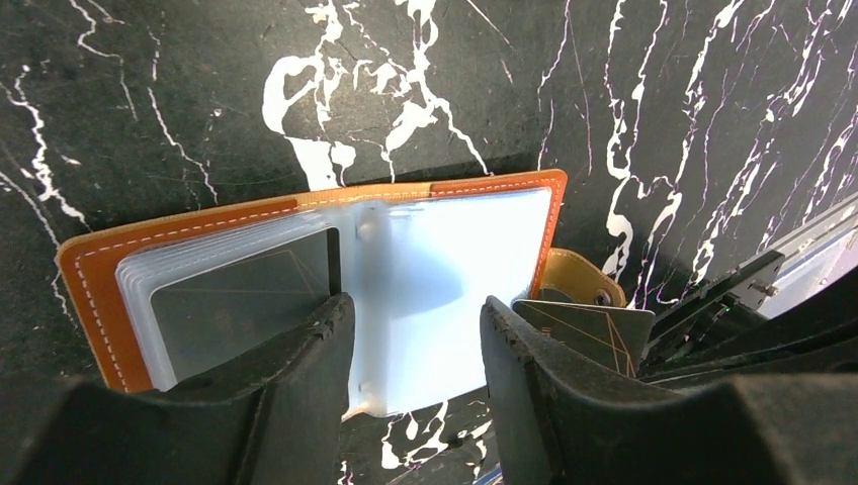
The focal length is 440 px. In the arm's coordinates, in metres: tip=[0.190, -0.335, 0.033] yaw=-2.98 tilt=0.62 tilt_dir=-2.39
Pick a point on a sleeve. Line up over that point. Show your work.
Sleeve: at (455, 254)
Spot straight below the gripper: (410, 294)
Offset right in the picture ≈ 0.017 m
Offset up in the picture ≈ 0.011 m
Picture right, in the arm's axes = (cos(yaw), sin(yaw)) = (cos(-2.98), sin(-2.98)) = (-0.987, -0.161)
Picture up, in the arm's axes = (-sin(yaw), cos(yaw)) = (0.161, -0.987)
Move = offset right × picture right + offset up × picture up = 0.017 × (-0.987, -0.161) + 0.011 × (0.161, -0.987) = (-0.015, -0.014) m
Target = tip + move = (0.190, -0.335) + (-0.015, -0.014) = (0.175, -0.349) m
Length of the move = √((-0.015)² + (-0.014)²) = 0.021 m
Lined up before the move (within 0.02 m)? 0.021 ≥ 0.02, so no
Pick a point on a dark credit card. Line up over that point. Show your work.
Dark credit card: at (592, 323)
Spot straight below the gripper: (410, 294)
Offset right in the picture ≈ 0.069 m
Offset up in the picture ≈ -0.024 m
Picture right, in the arm's axes = (cos(yaw), sin(yaw)) = (cos(-2.98), sin(-2.98)) = (-0.987, -0.161)
Picture up, in the arm's axes = (-sin(yaw), cos(yaw)) = (0.161, -0.987)
Move = offset right × picture right + offset up × picture up = 0.069 × (-0.987, -0.161) + (-0.024) × (0.161, -0.987) = (-0.072, 0.013) m
Target = tip + move = (0.190, -0.335) + (-0.072, 0.013) = (0.118, -0.322) m
Length of the move = √((-0.072)² + 0.013²) = 0.073 m
Lined up before the move (within 0.02 m)? 0.073 ≥ 0.02, so no
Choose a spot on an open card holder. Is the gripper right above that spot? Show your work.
Open card holder: at (95, 274)
Spot straight below the gripper: (410, 294)
Offset right in the picture ≈ -0.083 m
Offset up in the picture ≈ 0.034 m
Picture right, in the arm's axes = (cos(yaw), sin(yaw)) = (cos(-2.98), sin(-2.98)) = (-0.987, -0.161)
Picture up, in the arm's axes = (-sin(yaw), cos(yaw)) = (0.161, -0.987)
Move = offset right × picture right + offset up × picture up = -0.083 × (-0.987, -0.161) + 0.034 × (0.161, -0.987) = (0.087, -0.020) m
Target = tip + move = (0.190, -0.335) + (0.087, -0.020) = (0.277, -0.355) m
Length of the move = √(0.087² + (-0.020)²) = 0.089 m
Lined up (within 0.02 m)? 0.089 ≥ 0.02, so no
